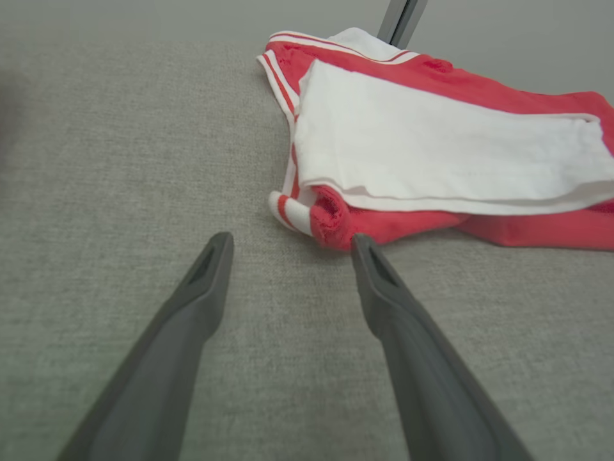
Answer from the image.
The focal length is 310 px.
Find the depth of the spot at pixel (381, 245).
Options: 48 centimeters | 25 centimeters | 7 centimeters | 13 centimeters

13 centimeters

closer to camera: the spot at pixel (201, 84) or the spot at pixel (520, 376)?
Options: the spot at pixel (201, 84) | the spot at pixel (520, 376)

the spot at pixel (520, 376)

The spot at pixel (465, 48) or the spot at pixel (545, 416), which one's closer?
Options: the spot at pixel (545, 416) | the spot at pixel (465, 48)

the spot at pixel (545, 416)

the depth at the spot at pixel (257, 252)?
Options: 54 centimeters | 12 centimeters | 26 centimeters

12 centimeters

